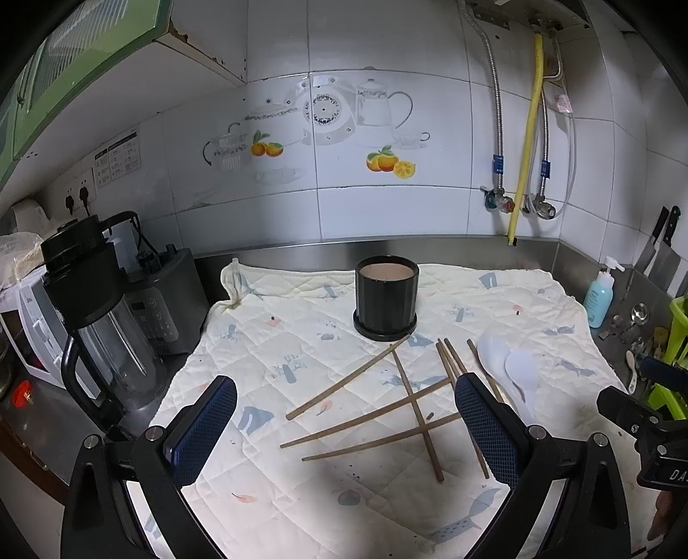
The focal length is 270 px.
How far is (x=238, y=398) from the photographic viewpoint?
33.7 centimetres

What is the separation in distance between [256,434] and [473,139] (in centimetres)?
65.8

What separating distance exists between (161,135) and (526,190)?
0.84 m

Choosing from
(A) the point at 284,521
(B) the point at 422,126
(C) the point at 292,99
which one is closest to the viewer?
(A) the point at 284,521

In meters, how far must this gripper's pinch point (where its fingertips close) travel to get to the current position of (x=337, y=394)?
0.23

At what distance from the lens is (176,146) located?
41.2 cm

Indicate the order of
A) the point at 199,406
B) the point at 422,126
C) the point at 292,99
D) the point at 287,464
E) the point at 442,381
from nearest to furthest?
the point at 199,406
the point at 287,464
the point at 442,381
the point at 292,99
the point at 422,126

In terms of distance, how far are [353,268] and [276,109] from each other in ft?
1.22

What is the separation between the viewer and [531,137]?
37.5cm

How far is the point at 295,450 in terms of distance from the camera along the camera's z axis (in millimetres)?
269

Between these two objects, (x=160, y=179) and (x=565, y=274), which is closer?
(x=160, y=179)

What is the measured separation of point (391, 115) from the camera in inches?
16.60

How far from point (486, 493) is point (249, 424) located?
29.9cm

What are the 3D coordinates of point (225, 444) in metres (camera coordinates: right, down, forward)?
(-0.149, 0.183, 0.271)

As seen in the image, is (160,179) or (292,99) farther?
(160,179)

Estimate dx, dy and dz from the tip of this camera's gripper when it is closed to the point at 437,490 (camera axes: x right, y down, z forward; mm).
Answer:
(98, 168, 82)

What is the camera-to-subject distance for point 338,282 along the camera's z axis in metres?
0.56

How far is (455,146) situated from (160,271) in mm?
613

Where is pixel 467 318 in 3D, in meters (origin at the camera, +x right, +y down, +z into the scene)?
(0.235, 0.039, 0.467)

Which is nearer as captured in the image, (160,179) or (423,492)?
(423,492)

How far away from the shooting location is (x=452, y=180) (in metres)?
0.49

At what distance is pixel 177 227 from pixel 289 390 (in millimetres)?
455

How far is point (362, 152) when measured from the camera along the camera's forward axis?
461mm

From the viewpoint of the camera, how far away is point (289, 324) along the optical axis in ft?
1.59

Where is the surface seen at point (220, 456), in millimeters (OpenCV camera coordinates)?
(-152, 193, 255)

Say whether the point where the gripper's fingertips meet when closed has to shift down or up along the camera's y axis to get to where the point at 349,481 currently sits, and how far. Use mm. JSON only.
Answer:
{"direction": "down", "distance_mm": 161}

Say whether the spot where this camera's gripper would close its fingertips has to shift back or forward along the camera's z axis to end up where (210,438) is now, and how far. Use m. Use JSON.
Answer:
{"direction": "back", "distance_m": 0.051}
